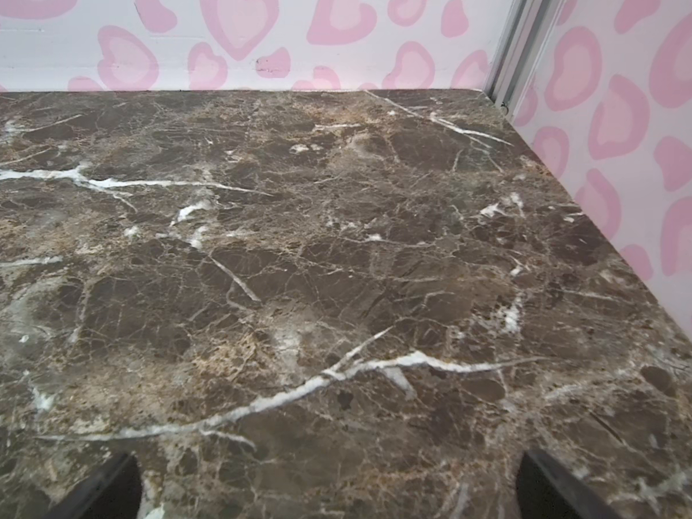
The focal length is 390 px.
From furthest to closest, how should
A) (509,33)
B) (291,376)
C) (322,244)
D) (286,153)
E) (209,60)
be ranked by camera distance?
(509,33)
(209,60)
(286,153)
(322,244)
(291,376)

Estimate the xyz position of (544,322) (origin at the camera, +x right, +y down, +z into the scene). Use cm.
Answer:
(11.6, 3.5, 23.5)

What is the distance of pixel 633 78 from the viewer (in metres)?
0.328

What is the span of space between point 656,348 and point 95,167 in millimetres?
387

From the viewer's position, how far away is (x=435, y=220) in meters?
0.283

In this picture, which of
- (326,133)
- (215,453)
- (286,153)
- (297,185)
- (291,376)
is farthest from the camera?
(326,133)

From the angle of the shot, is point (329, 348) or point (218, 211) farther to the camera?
point (218, 211)

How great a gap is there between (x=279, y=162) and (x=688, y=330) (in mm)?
327

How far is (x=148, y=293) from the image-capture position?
21.7cm

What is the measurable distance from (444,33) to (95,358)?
0.423m

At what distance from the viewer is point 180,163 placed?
29.4 cm

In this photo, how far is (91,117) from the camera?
324 mm

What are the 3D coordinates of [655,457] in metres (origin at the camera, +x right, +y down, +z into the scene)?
(0.146, 0.088, 0.191)

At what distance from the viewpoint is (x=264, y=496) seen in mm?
161

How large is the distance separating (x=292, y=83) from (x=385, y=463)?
13.94 inches

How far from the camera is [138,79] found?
38.0 cm

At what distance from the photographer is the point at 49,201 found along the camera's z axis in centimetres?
25.4

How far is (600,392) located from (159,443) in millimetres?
219

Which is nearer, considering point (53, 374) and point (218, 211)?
point (53, 374)

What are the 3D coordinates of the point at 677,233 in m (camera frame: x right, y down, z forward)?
(0.249, -0.019, 0.303)

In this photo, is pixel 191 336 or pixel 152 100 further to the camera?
pixel 152 100

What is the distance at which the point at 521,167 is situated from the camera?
13.26 inches

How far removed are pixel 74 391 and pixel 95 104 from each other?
0.266m
